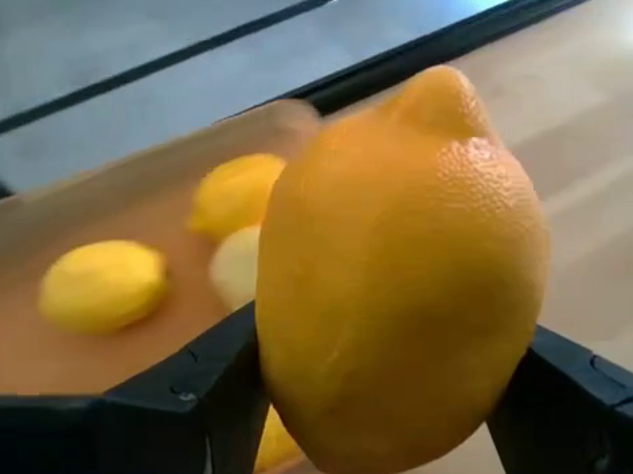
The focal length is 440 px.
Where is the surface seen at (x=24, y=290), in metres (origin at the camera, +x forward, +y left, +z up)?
(0.277, 0.186, -0.034)

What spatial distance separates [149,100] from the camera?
154.3 cm

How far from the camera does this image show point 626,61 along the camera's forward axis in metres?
0.370

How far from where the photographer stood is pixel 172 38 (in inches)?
67.01

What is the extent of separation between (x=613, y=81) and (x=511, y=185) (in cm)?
38.2

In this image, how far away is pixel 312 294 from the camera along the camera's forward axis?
7.1 centimetres

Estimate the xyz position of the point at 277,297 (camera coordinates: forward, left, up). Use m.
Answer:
(0.076, 0.007, -0.011)

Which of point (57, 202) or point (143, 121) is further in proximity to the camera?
point (143, 121)

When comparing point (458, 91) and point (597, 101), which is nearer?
point (458, 91)

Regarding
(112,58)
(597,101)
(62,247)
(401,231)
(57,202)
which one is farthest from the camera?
(112,58)

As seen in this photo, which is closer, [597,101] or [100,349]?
[100,349]

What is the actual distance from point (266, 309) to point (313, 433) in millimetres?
24

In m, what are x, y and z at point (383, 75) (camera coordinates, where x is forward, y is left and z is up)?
(0.352, -0.054, 0.130)

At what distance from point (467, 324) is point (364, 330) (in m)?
0.016

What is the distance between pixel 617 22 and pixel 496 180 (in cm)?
45.1

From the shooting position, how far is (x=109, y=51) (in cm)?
166.7

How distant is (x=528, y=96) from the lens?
1.158ft

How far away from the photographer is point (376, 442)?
7.6 cm

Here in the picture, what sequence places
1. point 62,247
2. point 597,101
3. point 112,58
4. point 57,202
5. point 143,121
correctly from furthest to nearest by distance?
point 112,58, point 143,121, point 597,101, point 62,247, point 57,202

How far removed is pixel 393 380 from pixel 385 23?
1889 mm

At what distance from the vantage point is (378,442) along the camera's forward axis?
76 mm

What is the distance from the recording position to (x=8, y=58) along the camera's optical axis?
5.440 ft

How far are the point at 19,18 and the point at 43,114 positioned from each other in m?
0.583
